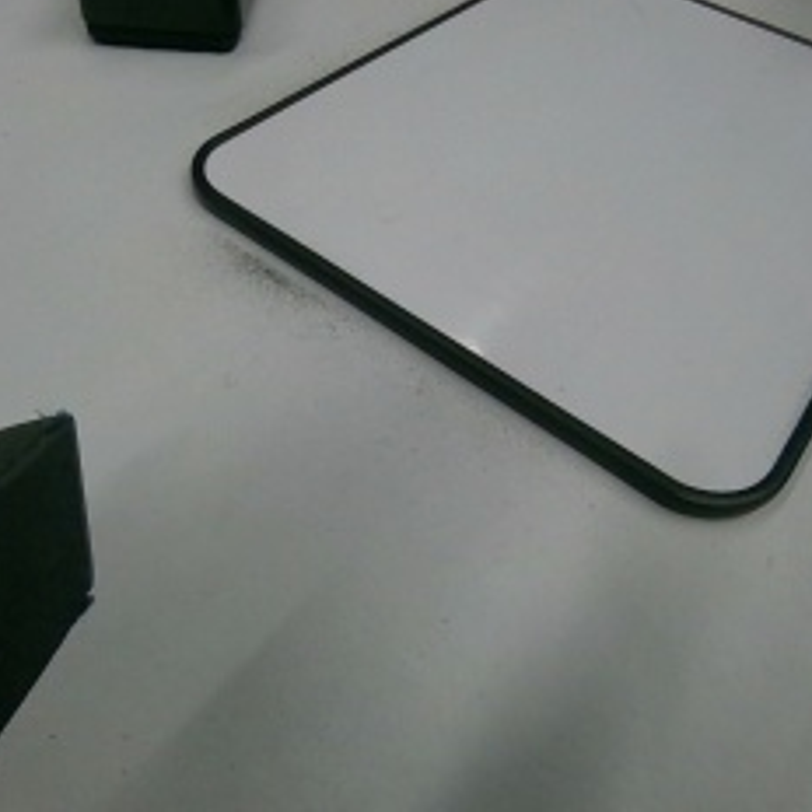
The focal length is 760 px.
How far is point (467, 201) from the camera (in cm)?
19.8
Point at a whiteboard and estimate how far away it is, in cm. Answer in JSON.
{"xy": [628, 201], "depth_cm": 20.3}
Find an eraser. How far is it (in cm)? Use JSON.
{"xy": [159, 12], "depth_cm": 23.1}
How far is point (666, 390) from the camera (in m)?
0.162
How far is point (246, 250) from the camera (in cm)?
18.3
